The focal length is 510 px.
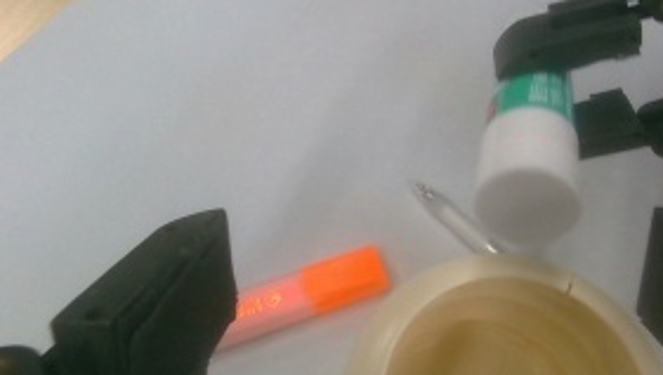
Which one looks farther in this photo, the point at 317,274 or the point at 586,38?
the point at 317,274

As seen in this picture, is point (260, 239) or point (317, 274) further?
point (260, 239)

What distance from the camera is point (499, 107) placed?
6.48 inches

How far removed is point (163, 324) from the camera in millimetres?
74

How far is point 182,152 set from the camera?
0.312 metres

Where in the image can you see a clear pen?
(456, 218)

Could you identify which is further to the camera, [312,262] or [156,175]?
[156,175]

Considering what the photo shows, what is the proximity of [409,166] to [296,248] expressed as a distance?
3.17 inches

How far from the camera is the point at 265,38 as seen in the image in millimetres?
351

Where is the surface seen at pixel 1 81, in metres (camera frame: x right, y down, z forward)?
(-0.206, -0.066, 0.347)

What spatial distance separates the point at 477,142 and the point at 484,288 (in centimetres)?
15.1

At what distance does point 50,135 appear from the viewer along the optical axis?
32.4cm

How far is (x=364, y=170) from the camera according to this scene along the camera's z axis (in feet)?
0.971

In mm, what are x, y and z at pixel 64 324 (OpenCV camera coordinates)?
(-32, 17, 66)

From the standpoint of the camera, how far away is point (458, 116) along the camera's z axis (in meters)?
0.310

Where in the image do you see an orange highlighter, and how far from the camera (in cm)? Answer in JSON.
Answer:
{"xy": [307, 295], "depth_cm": 24.9}

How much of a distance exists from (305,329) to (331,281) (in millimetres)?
27

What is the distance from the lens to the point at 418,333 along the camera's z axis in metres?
0.164

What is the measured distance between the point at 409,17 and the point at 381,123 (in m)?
0.092

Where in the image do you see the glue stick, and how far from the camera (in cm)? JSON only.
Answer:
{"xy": [529, 156], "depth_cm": 14.6}
